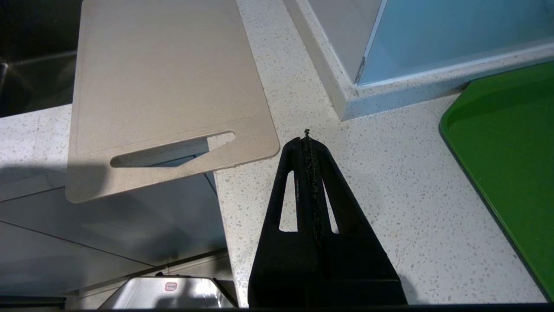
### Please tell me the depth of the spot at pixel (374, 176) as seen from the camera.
Estimated at 31.6 cm.

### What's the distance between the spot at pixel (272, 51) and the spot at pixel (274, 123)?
Just about 12.7 cm.

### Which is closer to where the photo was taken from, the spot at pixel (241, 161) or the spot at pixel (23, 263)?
Looks like the spot at pixel (241, 161).

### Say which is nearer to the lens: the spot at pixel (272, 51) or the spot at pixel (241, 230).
The closer one is the spot at pixel (241, 230).

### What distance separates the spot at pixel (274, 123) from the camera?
Somewhere near 35.3 cm.

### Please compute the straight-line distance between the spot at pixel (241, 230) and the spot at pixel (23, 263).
About 61.3 cm, straight-line.

